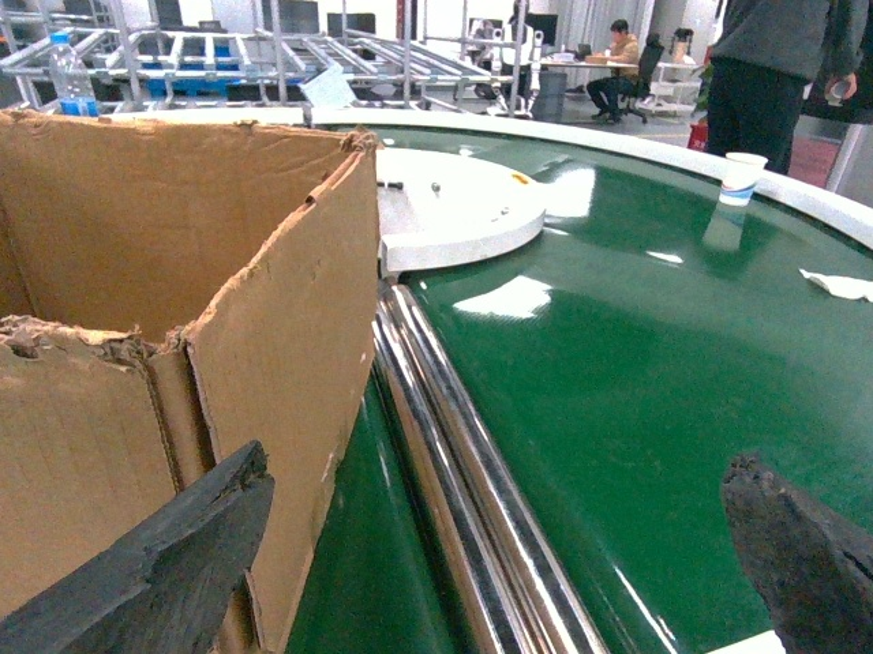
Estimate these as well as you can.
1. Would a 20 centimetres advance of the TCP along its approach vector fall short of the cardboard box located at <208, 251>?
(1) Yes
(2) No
1
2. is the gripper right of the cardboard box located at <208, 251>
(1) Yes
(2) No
1
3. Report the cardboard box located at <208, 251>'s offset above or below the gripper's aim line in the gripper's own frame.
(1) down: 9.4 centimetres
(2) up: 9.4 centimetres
1
